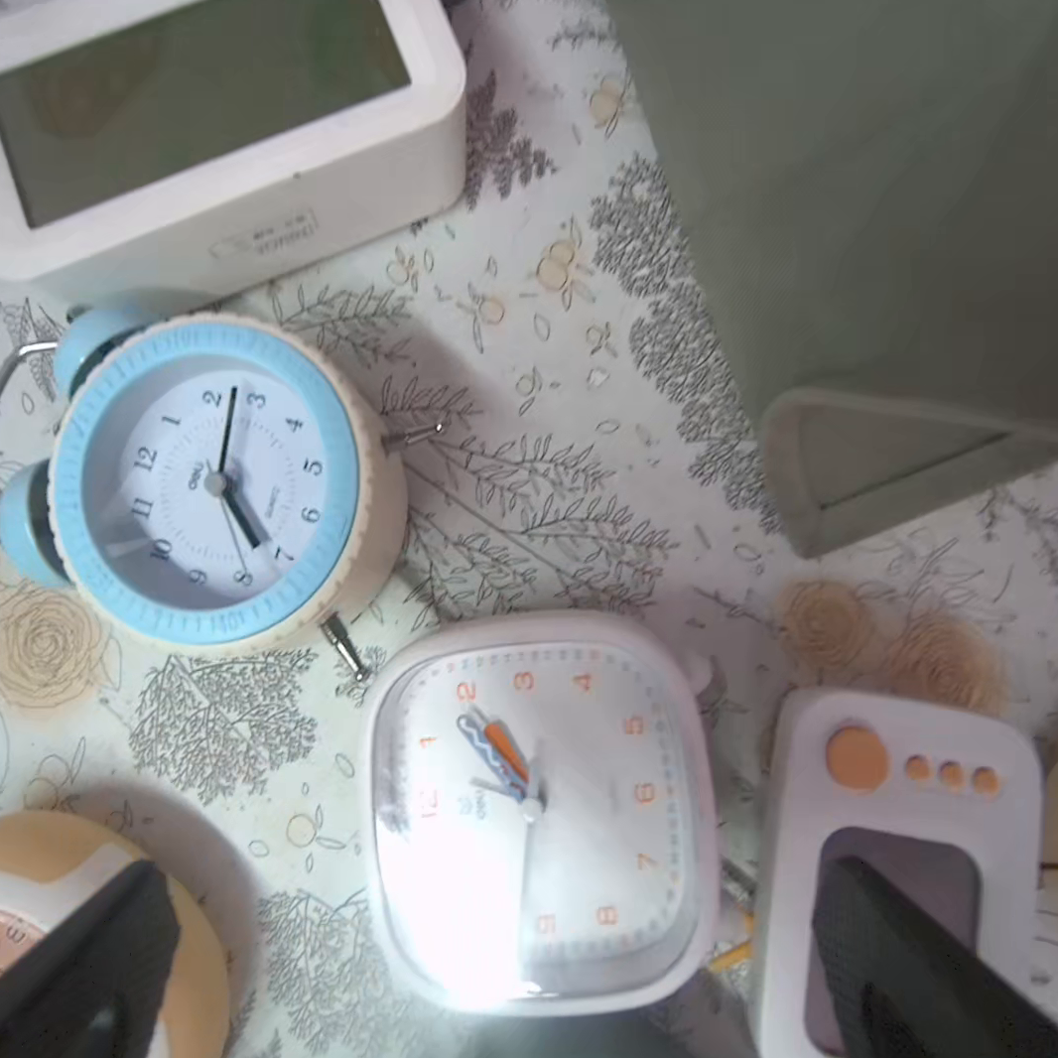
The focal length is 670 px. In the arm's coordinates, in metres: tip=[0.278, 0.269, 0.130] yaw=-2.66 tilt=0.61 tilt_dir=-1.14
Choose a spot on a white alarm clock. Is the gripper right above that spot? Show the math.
White alarm clock: at (534, 764)
Where the gripper would land: (487, 780)
Error right in the image ~ 0.012 m
Error up in the image ~ 0.004 m
Image right, in the arm's axes = (cos(yaw), sin(yaw)) = (cos(-2.66), sin(-2.66)) = (-0.886, -0.463)
Image up, in the arm's axes = (-sin(yaw), cos(yaw)) = (0.463, -0.886)
Move = error right * image right + error up * image up = 0.012 * (-0.886, -0.463) + 0.004 * (0.463, -0.886) = (-0.009, -0.009) m
New position = tip + move = (0.278, 0.269) + (-0.009, -0.009) = (0.269, 0.260) m
Length of the move = sqrt((-0.009)**2 + (-0.009)**2) = 0.013 m
Lined up (within 0.02 m)? 0.013 < 0.02, so yes
